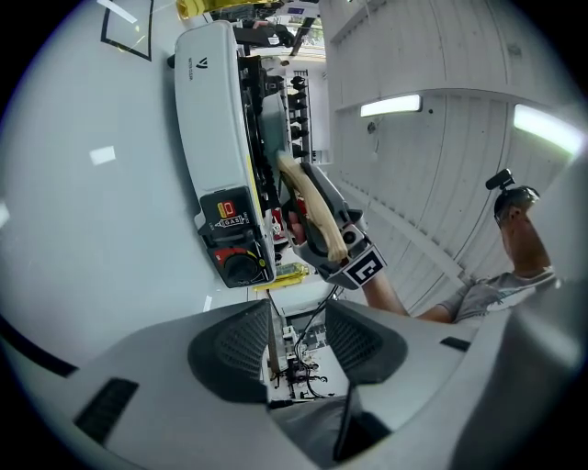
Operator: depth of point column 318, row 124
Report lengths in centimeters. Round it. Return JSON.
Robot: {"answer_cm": 605}
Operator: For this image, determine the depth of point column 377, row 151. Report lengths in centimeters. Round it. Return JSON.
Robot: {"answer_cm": 193}
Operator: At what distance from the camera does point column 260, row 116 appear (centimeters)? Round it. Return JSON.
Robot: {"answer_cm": 16}
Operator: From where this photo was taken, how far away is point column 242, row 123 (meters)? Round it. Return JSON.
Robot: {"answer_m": 0.11}
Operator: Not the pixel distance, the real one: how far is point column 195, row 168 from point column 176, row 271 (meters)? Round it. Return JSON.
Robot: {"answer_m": 0.10}
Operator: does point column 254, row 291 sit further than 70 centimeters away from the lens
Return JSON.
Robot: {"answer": false}
